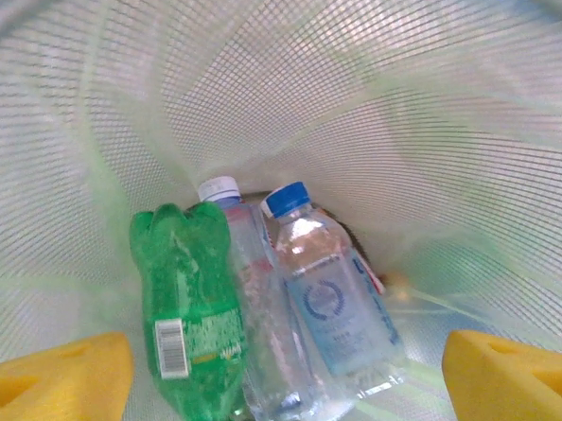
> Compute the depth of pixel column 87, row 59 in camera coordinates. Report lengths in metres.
0.115 metres from the camera.
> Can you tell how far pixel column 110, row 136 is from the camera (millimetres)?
Pixel column 110, row 136 sits about 148 millimetres away.
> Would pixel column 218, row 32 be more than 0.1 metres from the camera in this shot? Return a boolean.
True
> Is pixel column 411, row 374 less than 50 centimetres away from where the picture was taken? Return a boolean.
True
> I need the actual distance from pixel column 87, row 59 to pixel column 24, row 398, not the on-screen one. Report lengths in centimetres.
They're about 9.7 centimetres apart.
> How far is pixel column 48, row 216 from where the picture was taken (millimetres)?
About 139 millimetres.
